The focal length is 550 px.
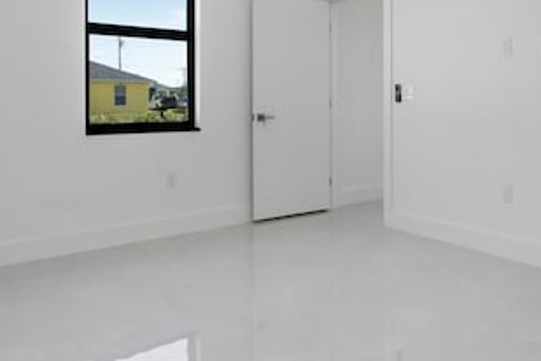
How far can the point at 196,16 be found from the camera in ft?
15.3

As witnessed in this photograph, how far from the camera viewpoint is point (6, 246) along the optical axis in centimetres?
405

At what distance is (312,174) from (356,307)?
8.09 ft

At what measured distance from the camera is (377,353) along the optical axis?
7.99 feet

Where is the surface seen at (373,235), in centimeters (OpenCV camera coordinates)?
(84, 44, 443)

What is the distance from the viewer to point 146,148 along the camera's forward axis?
4554 millimetres

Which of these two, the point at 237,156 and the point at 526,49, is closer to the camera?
the point at 526,49

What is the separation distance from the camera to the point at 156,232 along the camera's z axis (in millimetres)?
4640

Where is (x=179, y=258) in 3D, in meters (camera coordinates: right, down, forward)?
(-0.60, 0.52, 4.05)

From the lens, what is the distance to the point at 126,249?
435cm

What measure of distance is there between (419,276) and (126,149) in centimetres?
242

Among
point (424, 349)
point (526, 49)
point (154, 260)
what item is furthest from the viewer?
point (154, 260)

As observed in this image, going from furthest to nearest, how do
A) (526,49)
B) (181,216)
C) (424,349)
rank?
(181,216), (526,49), (424,349)

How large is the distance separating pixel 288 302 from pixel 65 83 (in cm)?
230

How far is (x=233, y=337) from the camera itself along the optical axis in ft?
8.86

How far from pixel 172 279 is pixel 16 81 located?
1.72 metres

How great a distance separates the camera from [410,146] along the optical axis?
440cm

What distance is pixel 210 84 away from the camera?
4.77 m

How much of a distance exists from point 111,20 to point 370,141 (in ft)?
9.04

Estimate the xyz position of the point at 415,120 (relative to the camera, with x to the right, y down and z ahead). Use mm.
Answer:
(1179, -488, 4326)

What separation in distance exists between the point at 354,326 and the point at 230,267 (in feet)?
4.16

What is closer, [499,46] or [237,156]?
[499,46]
